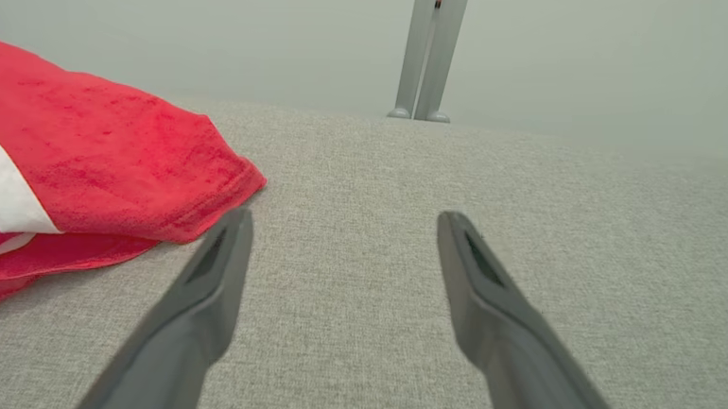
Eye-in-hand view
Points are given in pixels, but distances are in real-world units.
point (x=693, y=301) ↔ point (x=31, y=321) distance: 35.7 centimetres
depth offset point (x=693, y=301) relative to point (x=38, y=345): 8.3 centimetres
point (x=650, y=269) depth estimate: 29.7 centimetres
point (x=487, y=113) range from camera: 81.0 centimetres
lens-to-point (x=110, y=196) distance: 22.5 centimetres
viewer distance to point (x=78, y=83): 24.8 centimetres
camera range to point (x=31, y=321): 20.6 centimetres
